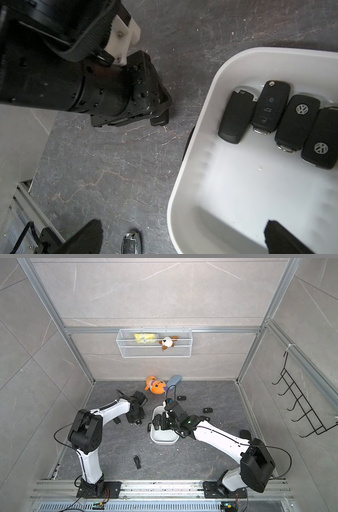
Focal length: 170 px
### Along the tool's pointing axis, how far past the tip is the box near (253, 189) in mm? No need to be exact. Format: JSON
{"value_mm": 107}

### Horizontal alignment with the box near (253, 189) requires moving which way, left or right? Format: JSON
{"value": "right"}

